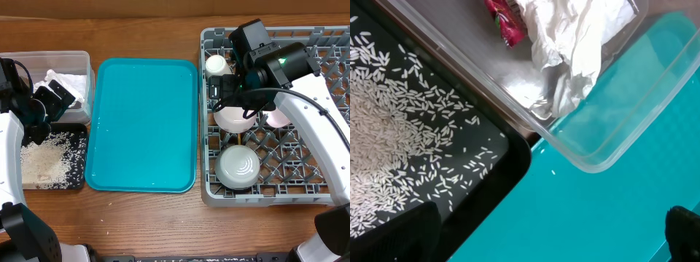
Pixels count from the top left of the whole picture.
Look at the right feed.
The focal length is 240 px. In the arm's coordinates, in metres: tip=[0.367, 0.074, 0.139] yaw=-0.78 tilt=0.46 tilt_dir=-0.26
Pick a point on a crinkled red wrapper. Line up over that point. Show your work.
Crinkled red wrapper: at (502, 15)
Going straight down, the gripper lands at: (490, 133)
Error right in the image ≈ 0.003 m
Error up in the image ≈ 0.095 m
Image right, in the arm's axes = (cos(yaw), sin(yaw)) = (cos(-0.78), sin(-0.78)) = (0.711, -0.703)
Image up, in the arm's axes = (-sin(yaw), cos(yaw)) = (0.703, 0.711)
Move = error right × image right + error up × image up = 0.003 × (0.711, -0.703) + 0.095 × (0.703, 0.711) = (0.069, 0.065) m
Target = tip + move = (0.367, 0.074) + (0.069, 0.065) = (0.436, 0.139) m
Distance to move = √(0.069² + 0.065²) = 0.095 m
Lined up before moving (within 0.02 m)? 0.095 ≥ 0.02, so no
